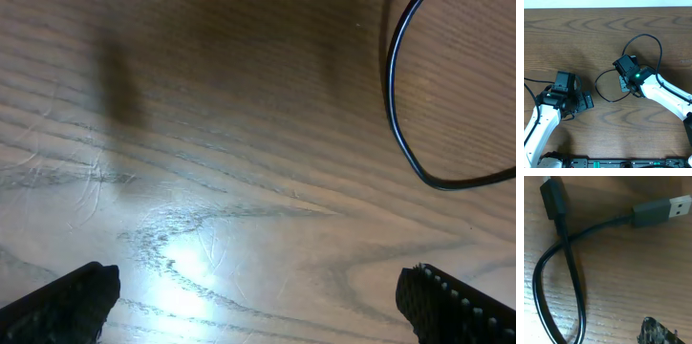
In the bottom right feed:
width of the USB plug at (663, 209) = 1.4 centimeters.
distance camera to the USB plug at (663, 209) = 14.1 centimeters.
the small plug at (553, 194) z-depth = 13.4 centimeters.
